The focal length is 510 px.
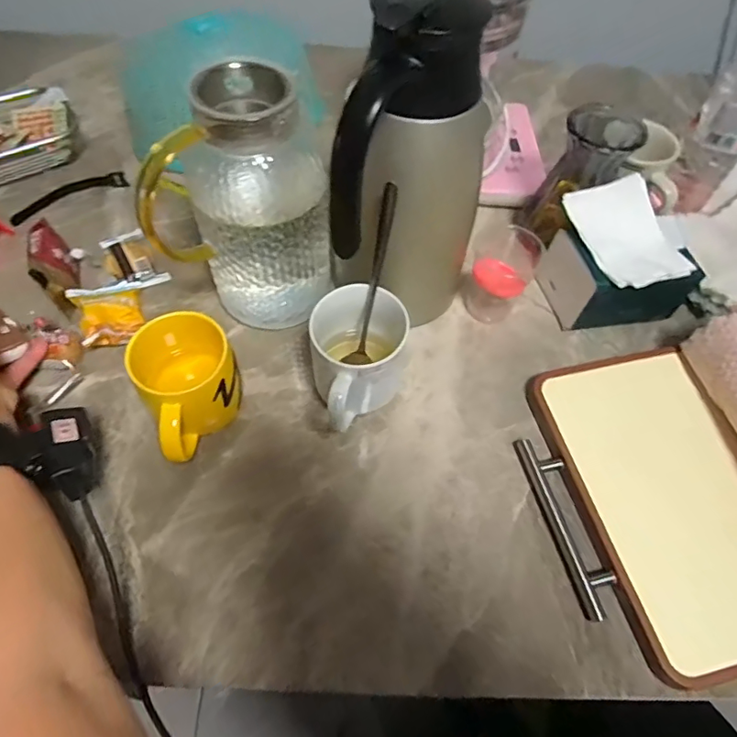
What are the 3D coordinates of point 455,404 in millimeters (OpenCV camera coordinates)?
(82, 34, 484)

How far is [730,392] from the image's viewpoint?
44.8 cm

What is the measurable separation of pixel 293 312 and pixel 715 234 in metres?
0.479

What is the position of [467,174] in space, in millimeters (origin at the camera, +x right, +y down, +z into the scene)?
(85, -165, 435)

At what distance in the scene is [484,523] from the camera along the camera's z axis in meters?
0.431

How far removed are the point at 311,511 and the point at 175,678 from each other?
15.1 centimetres

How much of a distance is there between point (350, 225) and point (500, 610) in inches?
12.48

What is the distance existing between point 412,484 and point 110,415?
0.282 m

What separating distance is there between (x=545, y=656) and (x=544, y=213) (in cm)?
44.3

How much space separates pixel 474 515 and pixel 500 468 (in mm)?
51

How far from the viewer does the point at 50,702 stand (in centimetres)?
24.5

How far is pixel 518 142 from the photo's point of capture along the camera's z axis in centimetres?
65.2

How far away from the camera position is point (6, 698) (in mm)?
235

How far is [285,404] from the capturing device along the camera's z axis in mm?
479

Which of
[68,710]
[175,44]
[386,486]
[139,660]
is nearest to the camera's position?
[68,710]

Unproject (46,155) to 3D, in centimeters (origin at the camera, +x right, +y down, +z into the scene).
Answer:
(-38.9, -25.8, 61.7)

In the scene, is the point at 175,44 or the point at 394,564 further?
the point at 175,44

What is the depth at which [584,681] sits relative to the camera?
0.373m

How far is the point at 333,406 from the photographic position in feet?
1.257

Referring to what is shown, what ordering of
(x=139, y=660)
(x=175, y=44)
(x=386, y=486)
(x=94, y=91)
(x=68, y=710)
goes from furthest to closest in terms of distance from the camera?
(x=94, y=91), (x=175, y=44), (x=386, y=486), (x=139, y=660), (x=68, y=710)

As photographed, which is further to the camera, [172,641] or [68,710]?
[172,641]

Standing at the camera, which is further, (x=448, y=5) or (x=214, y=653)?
(x=214, y=653)

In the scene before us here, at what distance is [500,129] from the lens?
612mm
